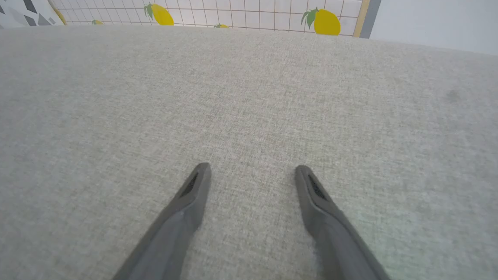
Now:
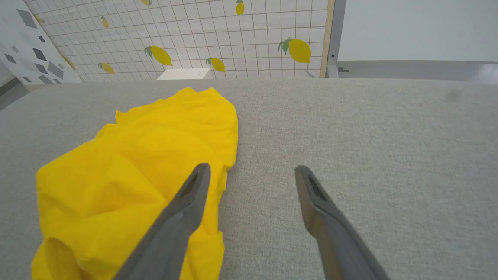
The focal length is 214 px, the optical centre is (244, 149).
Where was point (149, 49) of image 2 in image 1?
[150, 7]
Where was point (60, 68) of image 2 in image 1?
[51, 23]
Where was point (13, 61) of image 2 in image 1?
[2, 10]
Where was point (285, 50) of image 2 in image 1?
[309, 24]
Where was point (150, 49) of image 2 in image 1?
[151, 8]
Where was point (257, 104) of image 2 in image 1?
[280, 55]
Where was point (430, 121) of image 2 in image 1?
out of view
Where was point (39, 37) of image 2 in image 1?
out of view
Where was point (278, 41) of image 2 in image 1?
[302, 11]
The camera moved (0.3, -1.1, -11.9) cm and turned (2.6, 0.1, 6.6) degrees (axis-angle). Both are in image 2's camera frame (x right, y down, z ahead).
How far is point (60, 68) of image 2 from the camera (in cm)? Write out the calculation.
Match in image 1: (51, 23)
Lens distortion: too large to triangulate
Depth by eye ≈ 110.5 cm
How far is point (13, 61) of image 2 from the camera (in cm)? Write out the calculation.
Match in image 1: (2, 10)
Lens distortion: too large to triangulate
Depth by eye ≈ 113.9 cm
